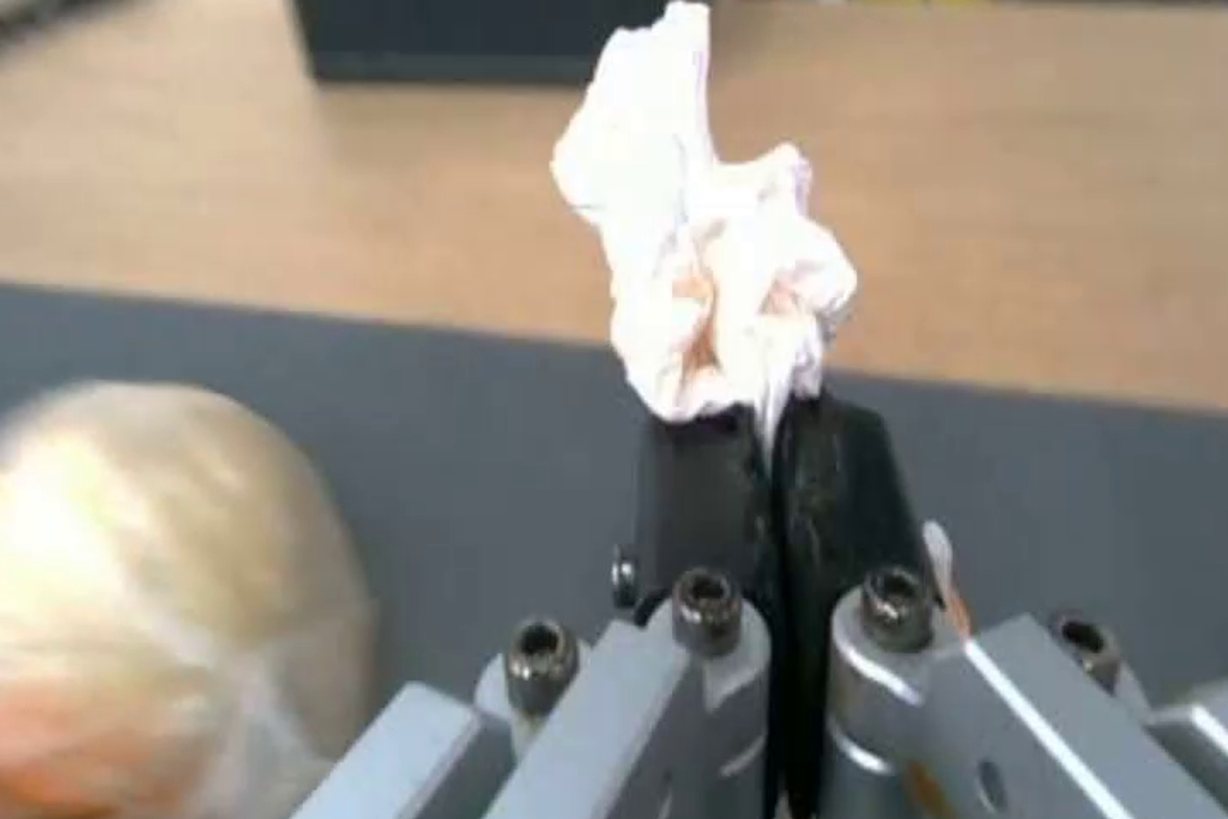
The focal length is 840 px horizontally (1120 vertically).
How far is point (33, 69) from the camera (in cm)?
49.1
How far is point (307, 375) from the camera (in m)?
0.285
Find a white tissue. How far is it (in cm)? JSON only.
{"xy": [732, 288], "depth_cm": 12.7}
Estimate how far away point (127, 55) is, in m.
0.496
